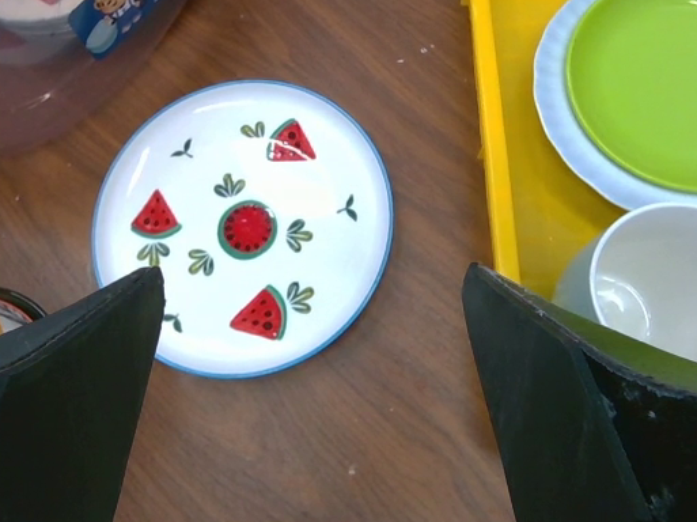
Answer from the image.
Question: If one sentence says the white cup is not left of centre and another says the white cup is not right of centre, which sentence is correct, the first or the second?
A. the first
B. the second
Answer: A. the first

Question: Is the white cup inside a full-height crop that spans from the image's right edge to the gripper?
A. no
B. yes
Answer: B. yes

